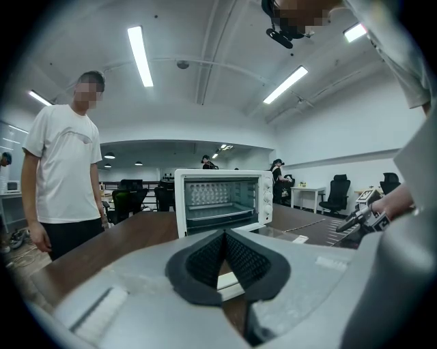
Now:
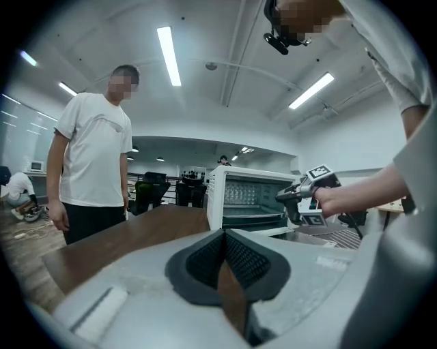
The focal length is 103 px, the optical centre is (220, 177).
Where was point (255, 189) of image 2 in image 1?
[227, 187]
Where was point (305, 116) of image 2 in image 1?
[280, 110]
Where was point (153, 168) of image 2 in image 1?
[132, 174]
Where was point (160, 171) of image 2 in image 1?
[138, 177]
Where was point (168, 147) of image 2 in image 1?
[145, 151]
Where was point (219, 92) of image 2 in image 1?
[194, 90]
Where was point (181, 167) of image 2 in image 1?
[161, 170]
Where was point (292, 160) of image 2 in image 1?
[270, 154]
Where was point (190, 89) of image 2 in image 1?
[163, 89]
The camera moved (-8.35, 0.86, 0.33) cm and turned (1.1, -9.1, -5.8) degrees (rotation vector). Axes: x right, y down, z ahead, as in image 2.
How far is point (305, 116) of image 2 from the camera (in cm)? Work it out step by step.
In image 1: (280, 110)
Lens distortion: too large to triangulate
Estimated depth ~ 246.6 cm
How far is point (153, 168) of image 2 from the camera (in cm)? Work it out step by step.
In image 1: (132, 174)
Lens distortion: too large to triangulate
Estimated depth ~ 401.5 cm
